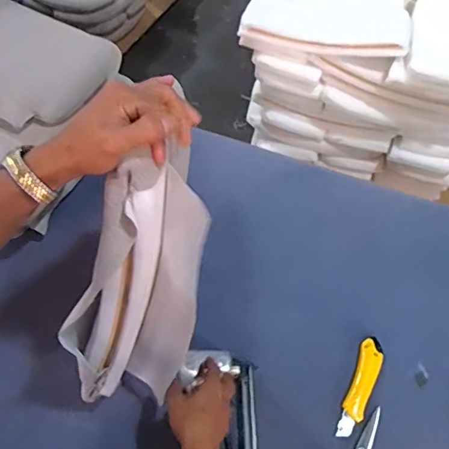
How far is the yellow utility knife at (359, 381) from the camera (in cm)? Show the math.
Opposite edges: (376, 338), (345, 437)
Actual size across the view ≈ 16.4 cm
Size in pixels = sqrt((376 - 345)^2 + (437 - 338)^2) = 104 px
Focal length ≈ 480 px
Depth = focal length * actual size / size in pixels = 480 * 16.4 / 104 = 75.7 cm
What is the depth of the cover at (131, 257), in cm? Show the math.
Opposite edges: (173, 139), (90, 401)
Actual size across the view ≈ 31.6 cm
Size in pixels = sqrt((173 - 90)^2 + (401 - 139)^2) = 275 px
Depth = focal length * actual size / size in pixels = 480 * 31.6 / 275 = 55.2 cm
